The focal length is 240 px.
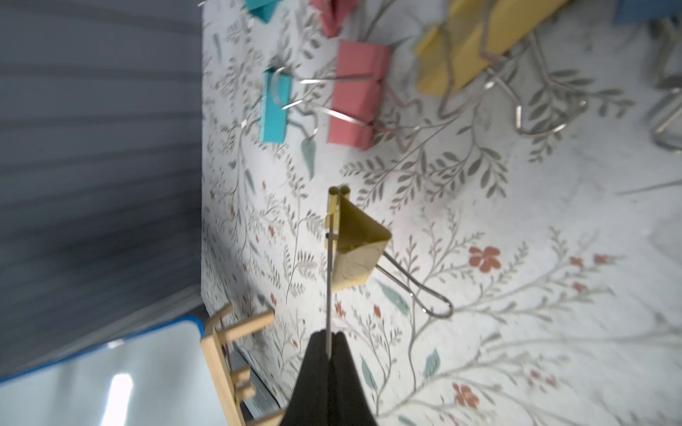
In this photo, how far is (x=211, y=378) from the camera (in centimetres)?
30.1

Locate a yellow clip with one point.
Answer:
(359, 250)

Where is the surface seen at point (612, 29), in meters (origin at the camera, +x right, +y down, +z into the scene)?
(0.086, -0.051, 0.073)

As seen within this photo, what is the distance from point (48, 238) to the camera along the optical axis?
34.9 cm

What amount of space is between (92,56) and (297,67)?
238mm

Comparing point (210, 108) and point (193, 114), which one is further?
point (193, 114)

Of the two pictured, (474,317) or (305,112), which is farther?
(305,112)

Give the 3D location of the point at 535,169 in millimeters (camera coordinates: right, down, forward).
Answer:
(81, -14, 95)

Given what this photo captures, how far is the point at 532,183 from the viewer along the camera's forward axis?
0.097m

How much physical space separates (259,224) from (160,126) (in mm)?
202

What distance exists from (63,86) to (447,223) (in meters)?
0.382

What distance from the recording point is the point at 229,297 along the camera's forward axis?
499 mm

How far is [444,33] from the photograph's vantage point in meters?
0.093

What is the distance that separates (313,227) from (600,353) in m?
0.177

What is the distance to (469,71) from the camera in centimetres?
9.0

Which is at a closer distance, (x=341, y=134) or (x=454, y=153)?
(x=454, y=153)

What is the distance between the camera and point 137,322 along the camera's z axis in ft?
2.116

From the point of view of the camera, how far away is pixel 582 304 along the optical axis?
96 mm
